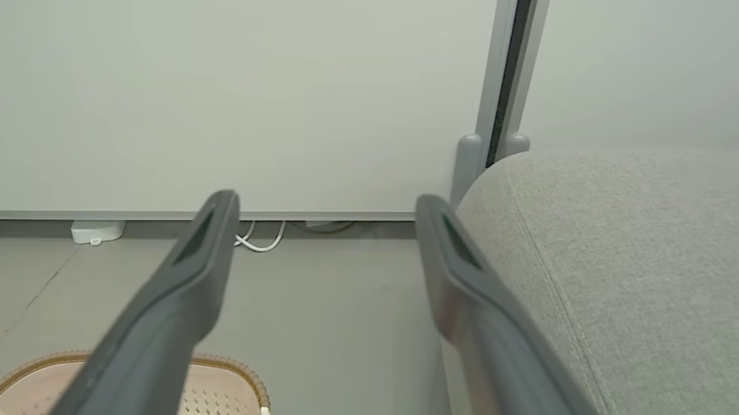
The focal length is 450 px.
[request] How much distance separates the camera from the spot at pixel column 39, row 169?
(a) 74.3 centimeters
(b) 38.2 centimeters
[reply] a
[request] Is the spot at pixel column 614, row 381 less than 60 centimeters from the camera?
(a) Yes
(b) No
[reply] a
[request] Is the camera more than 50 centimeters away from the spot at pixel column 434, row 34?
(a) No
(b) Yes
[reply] b
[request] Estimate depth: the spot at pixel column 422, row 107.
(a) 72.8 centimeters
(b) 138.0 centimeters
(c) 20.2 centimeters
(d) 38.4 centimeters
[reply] a
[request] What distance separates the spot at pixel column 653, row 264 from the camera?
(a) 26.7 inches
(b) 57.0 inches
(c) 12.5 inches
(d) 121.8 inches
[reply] c
